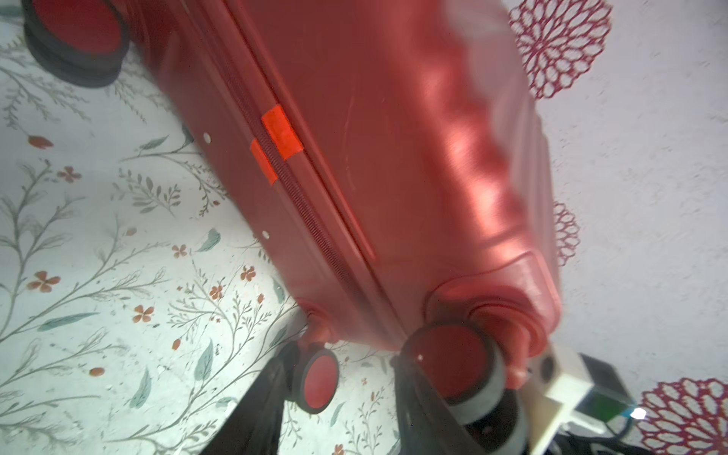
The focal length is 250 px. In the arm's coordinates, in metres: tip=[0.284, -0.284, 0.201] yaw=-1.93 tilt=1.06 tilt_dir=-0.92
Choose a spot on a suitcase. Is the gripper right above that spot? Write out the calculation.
Suitcase: pixel (357, 111)
Spot straight below the gripper: (346, 369)
Gap right in the image ≈ 0.005 m
Gap up in the image ≈ 0.115 m
Image right, in the arm's axes = (cos(yaw), sin(yaw)) = (cos(-1.93), sin(-1.93)) = (-0.352, -0.936)
Image up, in the arm's axes = (-sin(yaw), cos(yaw)) = (0.936, -0.352)
Move = gap right · image right + gap up · image up = 0.005 · (-0.352, -0.936) + 0.115 · (0.936, -0.352) = (0.106, -0.045) m
Target = tip + move = (0.284, -0.284) + (0.106, -0.045) = (0.390, -0.329) m
Distance to move = √(0.106² + (-0.045)²) = 0.115 m
Lined up (within 0.02 m)? 0.115 ≥ 0.02, so no
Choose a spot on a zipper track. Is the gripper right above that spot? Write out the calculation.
Zipper track: pixel (236, 87)
Spot straight below the gripper: (346, 369)
Gap right in the image ≈ -0.039 m
Gap up in the image ≈ 0.151 m
Image right, in the arm's axes = (cos(yaw), sin(yaw)) = (cos(-1.93), sin(-1.93)) = (-0.352, -0.936)
Image up, in the arm's axes = (-sin(yaw), cos(yaw)) = (0.936, -0.352)
Move = gap right · image right + gap up · image up = -0.039 · (-0.352, -0.936) + 0.151 · (0.936, -0.352) = (0.155, -0.017) m
Target = tip + move = (0.284, -0.284) + (0.155, -0.017) = (0.439, -0.301) m
Distance to move = √(0.155² + (-0.017)²) = 0.156 m
Lined up (within 0.02 m)? 0.156 ≥ 0.02, so no
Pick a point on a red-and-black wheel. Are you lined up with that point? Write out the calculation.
Red-and-black wheel: pixel (77, 33)
Spot straight below the gripper: (346, 369)
Gap right in the image ≈ -0.125 m
Gap up in the image ≈ 0.191 m
Image right, in the arm's axes = (cos(yaw), sin(yaw)) = (cos(-1.93), sin(-1.93)) = (-0.352, -0.936)
Image up, in the arm's axes = (-sin(yaw), cos(yaw)) = (0.936, -0.352)
Move = gap right · image right + gap up · image up = -0.125 · (-0.352, -0.936) + 0.191 · (0.936, -0.352) = (0.223, 0.050) m
Target = tip + move = (0.284, -0.284) + (0.223, 0.050) = (0.507, -0.234) m
Distance to move = √(0.223² + 0.050²) = 0.229 m
Lined up (within 0.02 m)? 0.229 ≥ 0.02, so no
